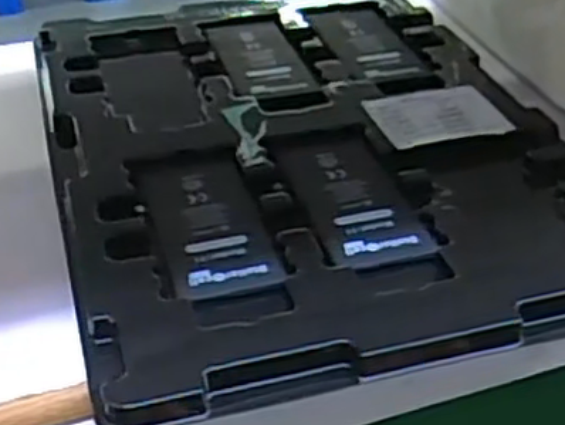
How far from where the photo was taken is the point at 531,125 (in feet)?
1.39

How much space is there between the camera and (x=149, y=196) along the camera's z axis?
15.13 inches

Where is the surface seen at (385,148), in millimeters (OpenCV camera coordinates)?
(47, -29, 410)

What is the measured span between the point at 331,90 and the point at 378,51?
0.06 m

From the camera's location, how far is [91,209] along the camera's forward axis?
37.3 cm

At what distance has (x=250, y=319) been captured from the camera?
0.31 metres

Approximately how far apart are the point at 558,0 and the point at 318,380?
8.70 inches

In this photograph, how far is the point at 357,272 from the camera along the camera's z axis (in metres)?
0.33

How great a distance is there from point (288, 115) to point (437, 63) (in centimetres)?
9.9

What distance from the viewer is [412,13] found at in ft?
1.79

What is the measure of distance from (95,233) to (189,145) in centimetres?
7.7

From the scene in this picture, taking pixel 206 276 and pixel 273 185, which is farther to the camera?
pixel 273 185

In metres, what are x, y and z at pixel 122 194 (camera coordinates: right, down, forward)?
(-0.068, -0.007, 0.384)

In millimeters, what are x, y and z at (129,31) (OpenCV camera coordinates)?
(-88, -104, 531)

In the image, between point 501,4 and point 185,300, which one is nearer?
point 185,300

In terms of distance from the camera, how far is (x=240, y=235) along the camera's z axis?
360 mm

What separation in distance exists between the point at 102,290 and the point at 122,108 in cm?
14.7

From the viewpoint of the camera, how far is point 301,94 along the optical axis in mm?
457

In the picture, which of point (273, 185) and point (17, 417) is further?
point (273, 185)

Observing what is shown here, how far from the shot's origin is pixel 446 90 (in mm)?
452

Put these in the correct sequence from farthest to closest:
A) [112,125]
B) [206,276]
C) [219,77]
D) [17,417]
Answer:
1. [219,77]
2. [112,125]
3. [206,276]
4. [17,417]

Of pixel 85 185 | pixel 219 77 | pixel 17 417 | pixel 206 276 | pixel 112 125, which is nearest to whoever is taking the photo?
pixel 17 417

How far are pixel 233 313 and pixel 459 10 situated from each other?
287 millimetres
